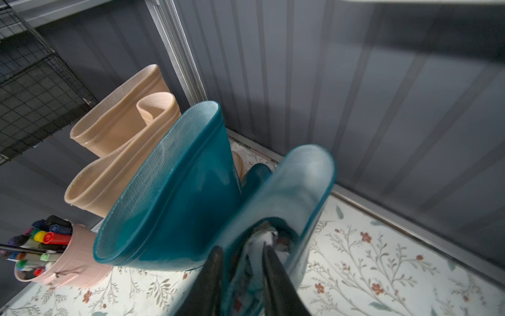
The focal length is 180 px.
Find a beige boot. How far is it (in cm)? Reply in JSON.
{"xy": [97, 187], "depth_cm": 16.4}
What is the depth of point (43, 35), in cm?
30.2
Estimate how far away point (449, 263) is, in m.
0.290
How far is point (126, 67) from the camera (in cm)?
41.4
